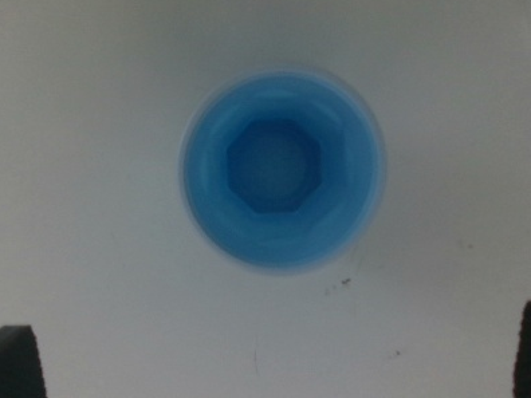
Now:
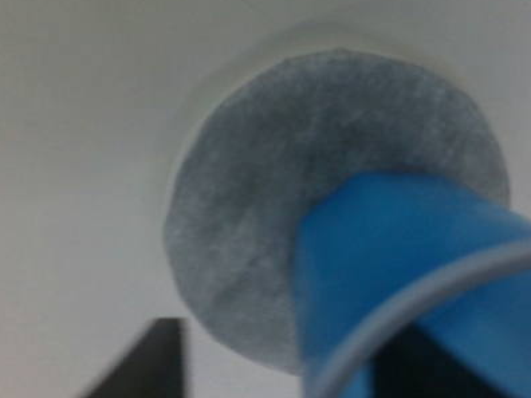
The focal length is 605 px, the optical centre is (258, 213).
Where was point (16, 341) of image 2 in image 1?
[460, 53]
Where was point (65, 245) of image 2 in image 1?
out of view
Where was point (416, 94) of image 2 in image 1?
out of view
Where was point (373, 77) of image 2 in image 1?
out of view
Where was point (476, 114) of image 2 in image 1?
out of view
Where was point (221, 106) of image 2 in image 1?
out of view
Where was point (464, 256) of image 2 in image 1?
out of view
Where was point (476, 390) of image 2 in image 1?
on the gripper
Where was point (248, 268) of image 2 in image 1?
out of view
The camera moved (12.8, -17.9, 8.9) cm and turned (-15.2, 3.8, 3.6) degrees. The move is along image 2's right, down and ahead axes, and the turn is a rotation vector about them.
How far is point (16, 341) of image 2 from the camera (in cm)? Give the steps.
Match in image 1: (460, 53)
Lens distortion: small
With the camera's turn undone = (460, 53) rotated by (15.2, -3.8, -3.6) degrees = (420, -144)
Parallax in y = -144 - 341 = -485 px
Pixels from centre = -144 - 213 = -357 px
Depth = (focal length * move down - pixels from centre * move ahead) / parallax = (605 * (-17.9) - (-357) * 8.9) / (-485) = (-10829.5 - (-3177.3)) / (-485) = -7652.2 / (-485) = 15.8 cm
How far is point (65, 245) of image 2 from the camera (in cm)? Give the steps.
Match in image 1: out of view, so can't triangulate
Depth by eye: about 14.9 cm
